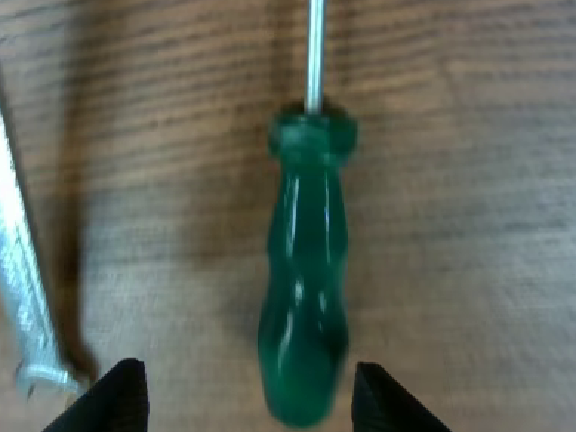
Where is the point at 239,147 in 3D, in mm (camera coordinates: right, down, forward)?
(-10, -14, 96)

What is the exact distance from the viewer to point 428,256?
10.8 centimetres

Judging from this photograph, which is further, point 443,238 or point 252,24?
point 443,238

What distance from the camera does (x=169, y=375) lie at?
0.125m

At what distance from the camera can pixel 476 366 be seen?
122mm

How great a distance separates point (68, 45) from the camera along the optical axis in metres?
0.086

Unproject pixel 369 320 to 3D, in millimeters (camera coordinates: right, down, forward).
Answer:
(19, 25, 116)

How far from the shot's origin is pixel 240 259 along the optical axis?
0.354ft

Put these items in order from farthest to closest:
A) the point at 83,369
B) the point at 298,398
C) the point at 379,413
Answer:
the point at 83,369, the point at 298,398, the point at 379,413

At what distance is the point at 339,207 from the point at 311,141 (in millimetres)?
15

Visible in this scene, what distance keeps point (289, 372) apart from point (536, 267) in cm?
5.8

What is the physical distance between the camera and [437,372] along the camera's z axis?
0.123 meters

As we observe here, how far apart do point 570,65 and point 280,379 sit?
0.080m

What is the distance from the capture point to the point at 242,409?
13.1 cm

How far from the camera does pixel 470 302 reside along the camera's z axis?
0.371 feet

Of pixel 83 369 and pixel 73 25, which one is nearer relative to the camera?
pixel 73 25

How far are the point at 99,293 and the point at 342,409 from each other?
0.230 ft

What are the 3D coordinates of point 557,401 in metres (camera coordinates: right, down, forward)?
(0.068, 0.047, 0.128)

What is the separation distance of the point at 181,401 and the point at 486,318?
81 millimetres

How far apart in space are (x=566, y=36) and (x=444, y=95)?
2.2 centimetres

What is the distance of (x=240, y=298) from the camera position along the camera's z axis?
11.3 cm

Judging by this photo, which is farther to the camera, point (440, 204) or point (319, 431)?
point (319, 431)

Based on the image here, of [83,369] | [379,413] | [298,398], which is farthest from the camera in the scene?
[83,369]
